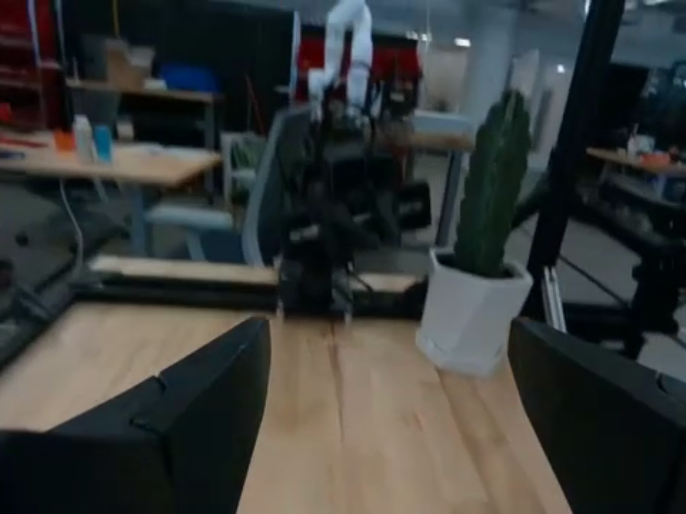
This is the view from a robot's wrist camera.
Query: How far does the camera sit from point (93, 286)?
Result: 0.74 m
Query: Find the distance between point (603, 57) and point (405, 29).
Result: 4.30 m
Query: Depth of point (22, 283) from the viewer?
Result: 2.73 m
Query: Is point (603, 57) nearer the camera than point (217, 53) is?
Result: yep
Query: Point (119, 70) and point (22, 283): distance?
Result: 2.68 m
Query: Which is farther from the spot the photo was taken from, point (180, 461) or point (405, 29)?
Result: point (405, 29)
